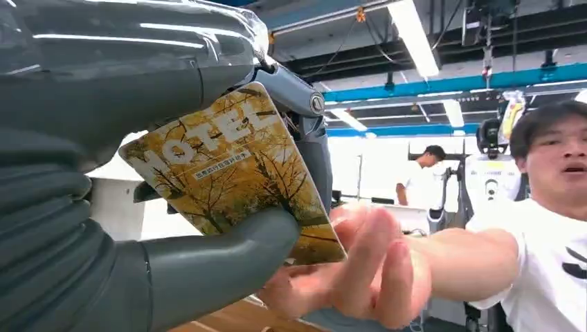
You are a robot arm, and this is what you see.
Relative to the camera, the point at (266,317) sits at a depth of 0.25 m.
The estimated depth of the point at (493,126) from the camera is 1.92 m.
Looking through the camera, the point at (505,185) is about 1.75 m away.
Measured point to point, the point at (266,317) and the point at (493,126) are 2.16 m apart.
